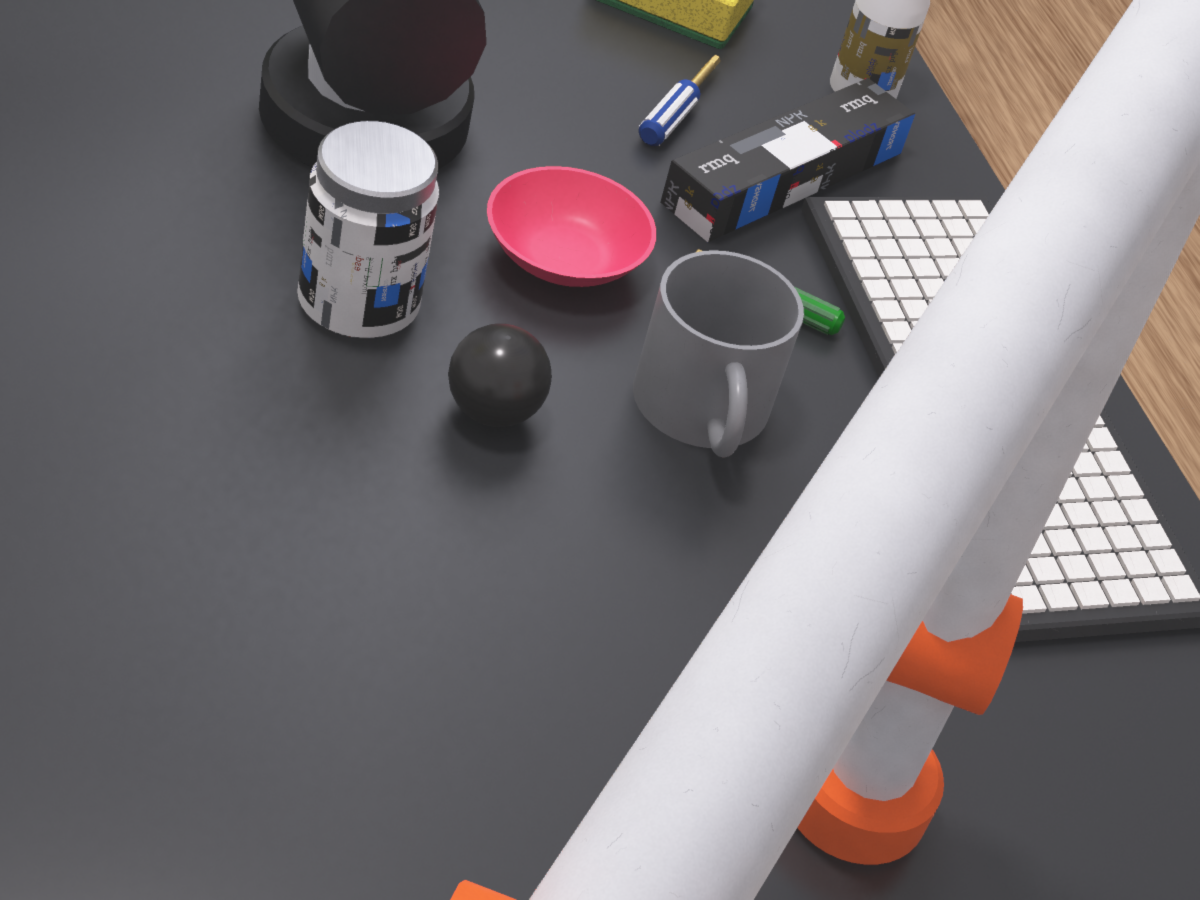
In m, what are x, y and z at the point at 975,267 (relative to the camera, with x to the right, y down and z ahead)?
(0.100, -0.049, 0.535)

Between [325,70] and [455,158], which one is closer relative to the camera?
[325,70]

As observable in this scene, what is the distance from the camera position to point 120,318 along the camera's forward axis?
1117 millimetres

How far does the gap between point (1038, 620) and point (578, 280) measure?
32.9cm

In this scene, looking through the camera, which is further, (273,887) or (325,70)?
(325,70)

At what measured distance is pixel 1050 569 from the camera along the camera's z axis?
1.093 metres

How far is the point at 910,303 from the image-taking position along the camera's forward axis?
1.231 m

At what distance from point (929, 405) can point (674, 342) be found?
0.594m

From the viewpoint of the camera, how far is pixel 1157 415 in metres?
2.481

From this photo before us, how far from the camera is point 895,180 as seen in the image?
134.7 cm

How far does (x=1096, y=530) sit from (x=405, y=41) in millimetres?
488

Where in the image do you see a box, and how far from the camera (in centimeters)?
(785, 159), 127.9 centimeters

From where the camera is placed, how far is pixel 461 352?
1084 mm

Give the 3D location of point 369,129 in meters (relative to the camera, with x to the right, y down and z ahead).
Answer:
(-0.127, -0.176, 1.102)

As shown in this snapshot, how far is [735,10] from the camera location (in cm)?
140.1

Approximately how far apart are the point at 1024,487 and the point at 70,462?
0.503 metres

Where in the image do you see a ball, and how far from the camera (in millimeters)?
[500,375], 1072 millimeters

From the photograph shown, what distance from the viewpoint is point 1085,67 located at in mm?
3016

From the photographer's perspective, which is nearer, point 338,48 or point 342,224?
point 342,224
